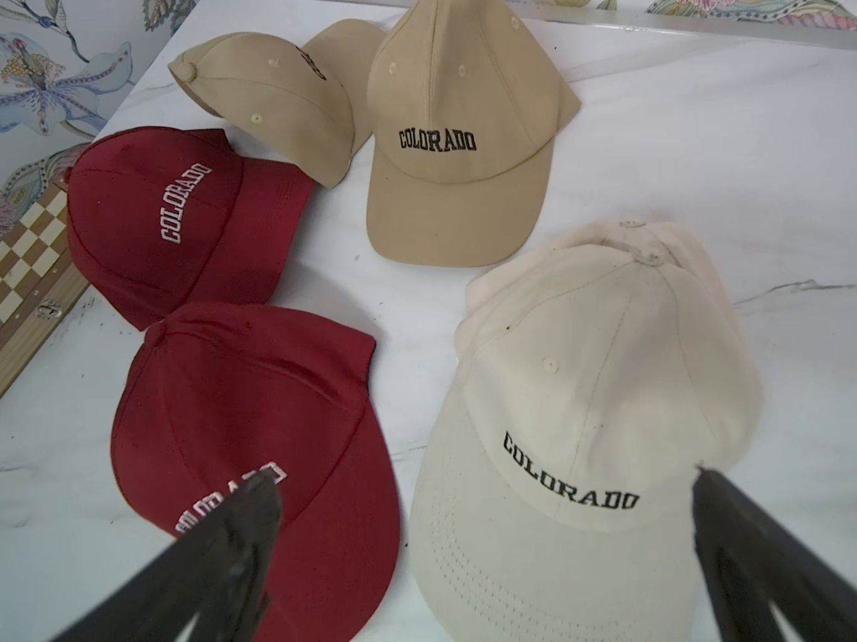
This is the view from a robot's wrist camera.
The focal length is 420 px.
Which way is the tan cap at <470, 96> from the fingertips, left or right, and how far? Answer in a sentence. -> The lateral offset of the tan cap at <470, 96> from the gripper fingertips is 14 millimetres left.
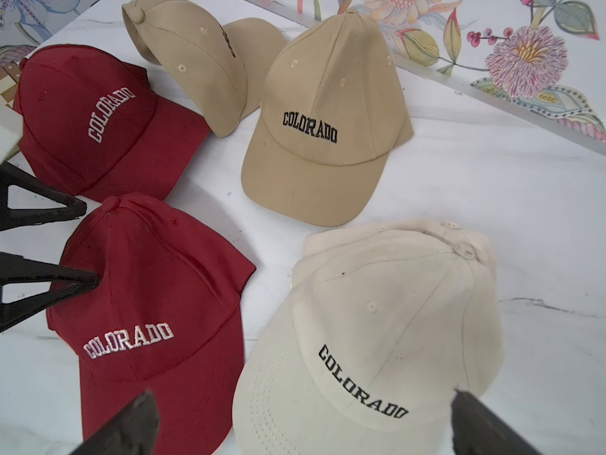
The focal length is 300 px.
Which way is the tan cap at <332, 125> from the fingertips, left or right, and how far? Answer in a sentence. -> The lateral offset of the tan cap at <332, 125> from the gripper fingertips is 30 millimetres right.
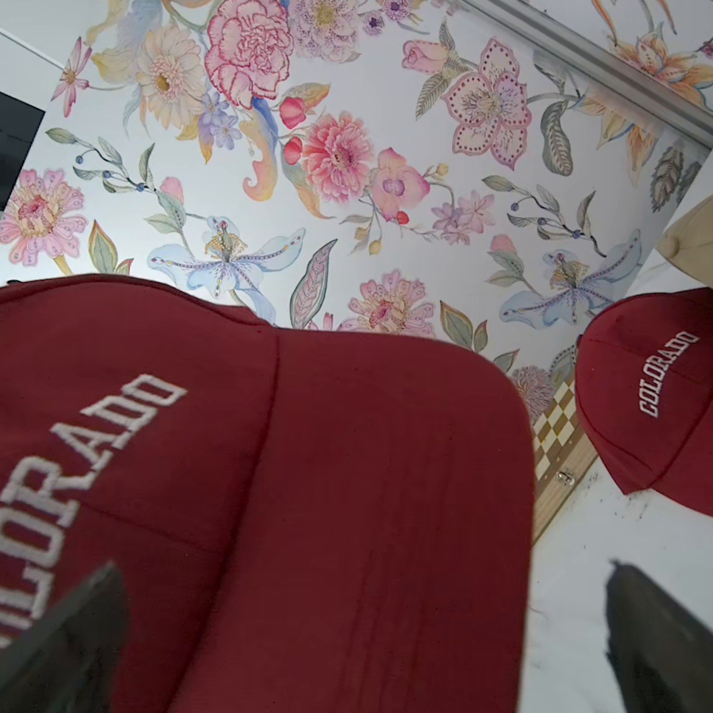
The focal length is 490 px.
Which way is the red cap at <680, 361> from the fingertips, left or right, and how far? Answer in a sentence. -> The lateral offset of the red cap at <680, 361> from the gripper fingertips is 268 millimetres right.
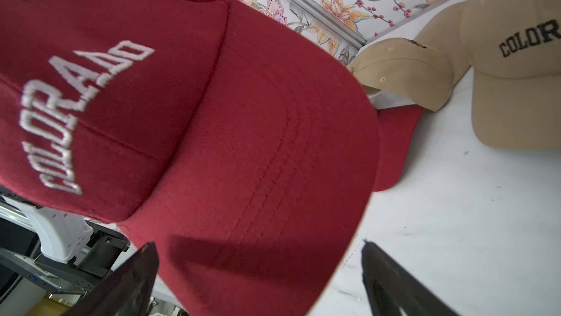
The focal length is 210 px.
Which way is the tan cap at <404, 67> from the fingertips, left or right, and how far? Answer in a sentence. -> The lateral offset of the tan cap at <404, 67> from the gripper fingertips is 219 millimetres right.
